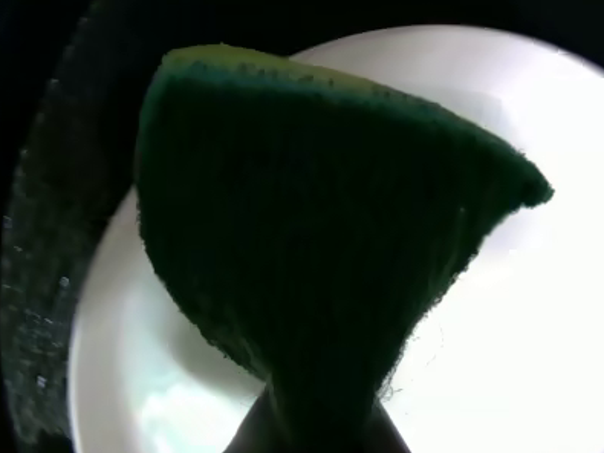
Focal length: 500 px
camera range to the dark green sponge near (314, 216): 70 millimetres
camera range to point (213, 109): 72 millimetres
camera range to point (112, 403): 143 millimetres
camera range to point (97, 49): 128 millimetres
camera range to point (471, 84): 142 millimetres
